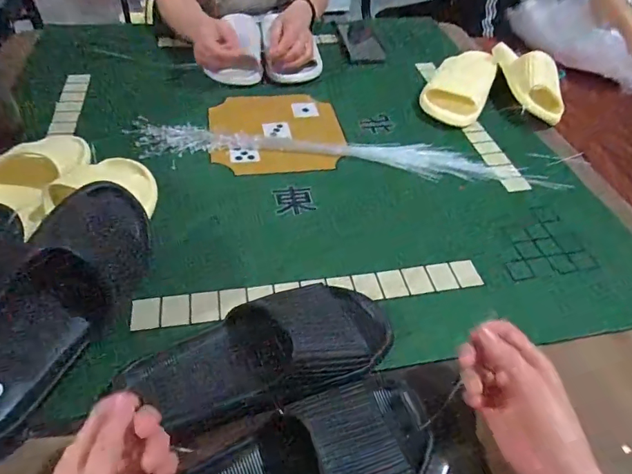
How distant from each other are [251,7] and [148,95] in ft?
1.394

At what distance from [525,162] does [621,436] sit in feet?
1.456

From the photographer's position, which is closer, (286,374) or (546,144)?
(286,374)

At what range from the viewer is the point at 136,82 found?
0.826m

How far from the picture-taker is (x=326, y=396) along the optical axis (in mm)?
419

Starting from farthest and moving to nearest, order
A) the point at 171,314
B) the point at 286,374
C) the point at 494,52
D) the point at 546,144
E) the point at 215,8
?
the point at 215,8 → the point at 494,52 → the point at 546,144 → the point at 171,314 → the point at 286,374

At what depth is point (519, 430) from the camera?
14.05 inches

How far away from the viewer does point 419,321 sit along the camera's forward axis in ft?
1.558

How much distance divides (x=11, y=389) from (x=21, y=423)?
1.23 inches

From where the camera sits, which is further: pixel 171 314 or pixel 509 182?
pixel 509 182

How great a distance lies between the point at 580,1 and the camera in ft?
3.067

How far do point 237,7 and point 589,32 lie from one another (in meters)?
0.790

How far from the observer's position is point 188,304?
49.3cm

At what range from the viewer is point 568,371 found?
1.734 ft

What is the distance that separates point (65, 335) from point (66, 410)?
6.9cm

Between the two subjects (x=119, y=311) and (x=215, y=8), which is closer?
(x=119, y=311)

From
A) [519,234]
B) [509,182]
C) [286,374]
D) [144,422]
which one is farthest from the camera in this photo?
[509,182]

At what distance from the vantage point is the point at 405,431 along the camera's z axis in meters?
0.397

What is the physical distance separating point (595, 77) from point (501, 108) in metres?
0.238

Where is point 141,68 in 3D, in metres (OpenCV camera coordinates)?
(-0.344, -0.333, 0.867)

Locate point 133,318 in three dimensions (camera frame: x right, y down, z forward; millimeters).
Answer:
(-195, 87, 468)

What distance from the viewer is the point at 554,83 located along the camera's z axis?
2.515ft

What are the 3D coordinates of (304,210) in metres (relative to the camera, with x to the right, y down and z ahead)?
(-0.016, -0.037, 0.612)
